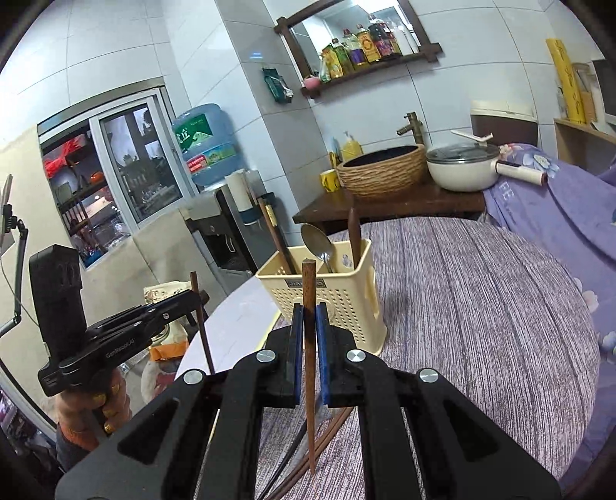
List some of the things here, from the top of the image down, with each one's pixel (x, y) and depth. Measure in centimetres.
1. bronze faucet: [415, 125]; 87.1 cm
2. blue water jug: [205, 136]; 90.6 cm
3. yellow soap bottle: [351, 149]; 113.6 cm
4. white cooking pot: [476, 166]; 54.0 cm
5. brown woven basin: [388, 172]; 75.9 cm
6. yellow mug: [330, 181]; 118.6 cm
7. paper towel roll: [236, 182]; 91.9 cm
8. metal spoon: [317, 243]; 30.9 cm
9. beige plastic basket: [350, 295]; 25.0 cm

